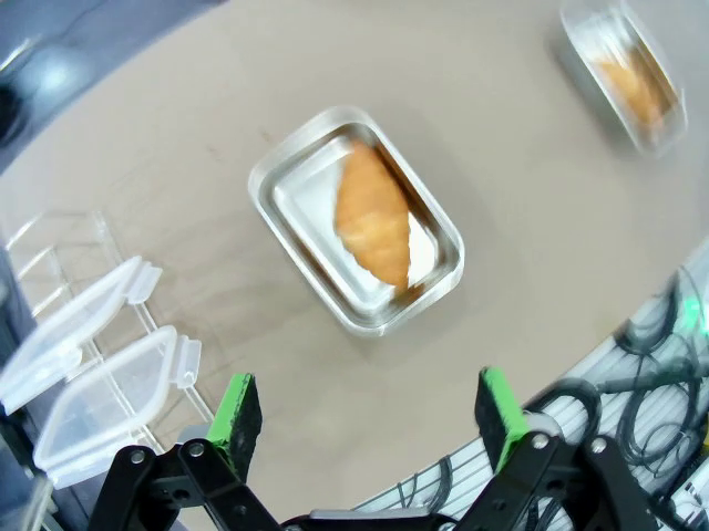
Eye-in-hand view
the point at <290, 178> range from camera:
39 cm.
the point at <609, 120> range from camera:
40 cm.
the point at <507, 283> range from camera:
41 cm.
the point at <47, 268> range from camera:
39 cm.
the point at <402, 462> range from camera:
42 cm.
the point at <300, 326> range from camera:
40 cm.
